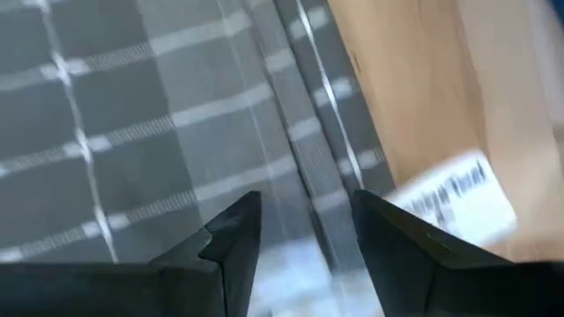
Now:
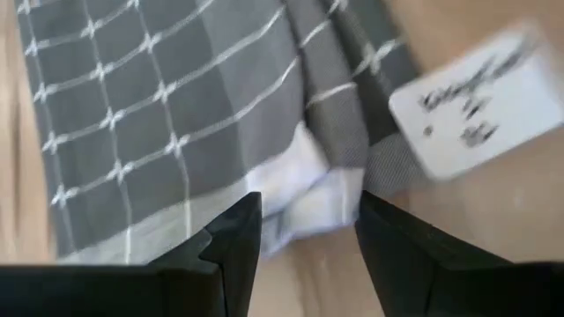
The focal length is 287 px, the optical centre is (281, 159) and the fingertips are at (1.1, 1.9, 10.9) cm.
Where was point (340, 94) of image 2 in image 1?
[335, 209]
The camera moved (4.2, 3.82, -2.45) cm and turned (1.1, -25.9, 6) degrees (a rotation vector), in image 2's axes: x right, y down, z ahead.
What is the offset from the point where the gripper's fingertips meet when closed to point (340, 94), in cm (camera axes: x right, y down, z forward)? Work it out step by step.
Match in image 1: (335, 209)
Lens distortion: small
With the camera's turn undone = (335, 209) rotated by (-1.1, 25.9, -6) degrees = (501, 212)
Parallax in x = 501 - 340 = 161 px
Pixels from centre = 501 - 281 = 220 px
Depth = (focal length * move right - pixels from centre * move ahead) / parallax = (287 * 4.2 - 220 * (-2.45)) / 161 = (1205.4 - (-539)) / 161 = 1744.4 / 161 = 10.8 cm
Right of the camera = (x - centre x) * depth / focal length = (340 - 281) * 10.8 / 287 = 2.2 cm
Down from the camera = (y - centre y) * depth / focal length = (94 - 159) * 10.8 / 287 = -2.4 cm
Offset = (right, down, depth) - fingertips = (2.2, -2.4, 10.8) - (1.1, 1.9, 10.9) = (1.1, -4.3, -0.1) cm
Between the fingers? no
